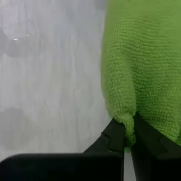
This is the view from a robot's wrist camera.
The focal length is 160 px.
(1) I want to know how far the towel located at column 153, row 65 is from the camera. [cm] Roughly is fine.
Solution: 10 cm.
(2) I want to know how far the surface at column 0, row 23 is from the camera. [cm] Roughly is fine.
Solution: 19 cm.
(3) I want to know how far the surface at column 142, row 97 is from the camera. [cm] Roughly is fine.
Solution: 10 cm.
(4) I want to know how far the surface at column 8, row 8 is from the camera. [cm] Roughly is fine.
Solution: 19 cm.
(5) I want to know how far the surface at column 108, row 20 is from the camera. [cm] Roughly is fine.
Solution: 10 cm.
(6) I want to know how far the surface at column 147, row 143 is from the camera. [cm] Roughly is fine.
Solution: 6 cm.
